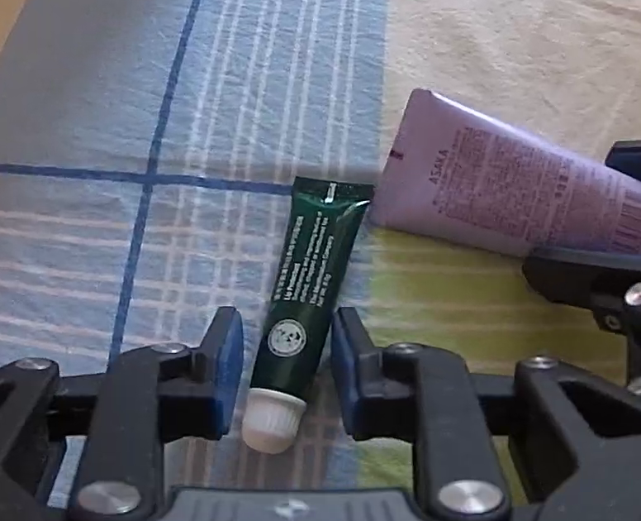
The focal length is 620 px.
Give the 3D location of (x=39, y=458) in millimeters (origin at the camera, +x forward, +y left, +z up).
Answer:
(81, 41, -30)

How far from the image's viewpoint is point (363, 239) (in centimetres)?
18.7

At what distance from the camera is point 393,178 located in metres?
0.19

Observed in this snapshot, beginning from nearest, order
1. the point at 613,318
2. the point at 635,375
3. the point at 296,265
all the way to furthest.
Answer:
1. the point at 635,375
2. the point at 613,318
3. the point at 296,265

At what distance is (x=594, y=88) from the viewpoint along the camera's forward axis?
0.20m

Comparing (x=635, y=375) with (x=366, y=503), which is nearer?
(x=366, y=503)

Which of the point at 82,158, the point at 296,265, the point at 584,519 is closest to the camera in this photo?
the point at 584,519

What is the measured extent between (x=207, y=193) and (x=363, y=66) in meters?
0.07

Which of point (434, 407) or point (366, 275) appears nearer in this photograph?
point (434, 407)

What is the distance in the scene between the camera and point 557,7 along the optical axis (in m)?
0.22

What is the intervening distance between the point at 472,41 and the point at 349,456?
14.9 centimetres

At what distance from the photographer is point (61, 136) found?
19.6 cm

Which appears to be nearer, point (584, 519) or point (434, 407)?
point (584, 519)

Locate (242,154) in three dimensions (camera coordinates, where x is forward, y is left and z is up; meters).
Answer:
(0.194, 0.025, 0.034)

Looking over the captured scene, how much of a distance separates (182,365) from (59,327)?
3.29 inches

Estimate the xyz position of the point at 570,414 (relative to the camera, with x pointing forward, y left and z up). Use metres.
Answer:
(0.081, -0.036, -0.023)

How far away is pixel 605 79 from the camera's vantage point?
0.21 m

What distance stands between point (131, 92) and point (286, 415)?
4.82 inches

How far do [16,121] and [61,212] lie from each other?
4.4cm

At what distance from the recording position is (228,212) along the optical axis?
18.8 centimetres

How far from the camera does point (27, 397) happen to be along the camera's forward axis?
0.09 meters

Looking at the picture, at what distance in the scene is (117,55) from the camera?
20.8cm

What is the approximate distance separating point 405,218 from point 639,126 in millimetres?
98
